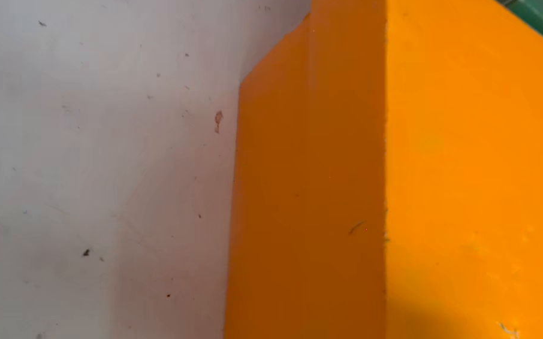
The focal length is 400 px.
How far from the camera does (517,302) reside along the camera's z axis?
116 mm

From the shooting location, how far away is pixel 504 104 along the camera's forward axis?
131 millimetres

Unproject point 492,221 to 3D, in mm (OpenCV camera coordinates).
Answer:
(71, 15, 117)

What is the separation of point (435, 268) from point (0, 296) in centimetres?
15.1

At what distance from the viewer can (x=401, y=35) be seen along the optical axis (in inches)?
4.41

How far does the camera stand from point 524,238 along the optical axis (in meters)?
0.124

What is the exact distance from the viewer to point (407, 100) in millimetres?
109

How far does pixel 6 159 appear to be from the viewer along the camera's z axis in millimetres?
171

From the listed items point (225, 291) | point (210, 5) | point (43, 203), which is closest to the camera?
point (43, 203)

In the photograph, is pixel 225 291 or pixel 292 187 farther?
pixel 225 291

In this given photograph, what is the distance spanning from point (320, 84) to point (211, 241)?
97 millimetres

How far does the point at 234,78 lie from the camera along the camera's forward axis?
220mm

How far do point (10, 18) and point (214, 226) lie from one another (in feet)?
0.351

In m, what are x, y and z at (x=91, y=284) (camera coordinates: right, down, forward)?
(-0.069, 0.043, 0.173)

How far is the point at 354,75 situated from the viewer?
119mm

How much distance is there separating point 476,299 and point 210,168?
0.444ft

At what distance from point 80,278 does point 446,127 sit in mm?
147

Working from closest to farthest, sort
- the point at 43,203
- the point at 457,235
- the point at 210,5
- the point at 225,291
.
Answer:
the point at 457,235 → the point at 43,203 → the point at 225,291 → the point at 210,5

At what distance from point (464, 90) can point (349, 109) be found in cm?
3.9

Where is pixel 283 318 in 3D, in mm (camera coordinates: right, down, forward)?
(5, 49, 138)

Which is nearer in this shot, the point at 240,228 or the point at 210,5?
the point at 240,228

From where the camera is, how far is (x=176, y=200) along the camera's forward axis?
0.638ft

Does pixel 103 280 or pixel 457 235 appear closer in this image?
pixel 457 235
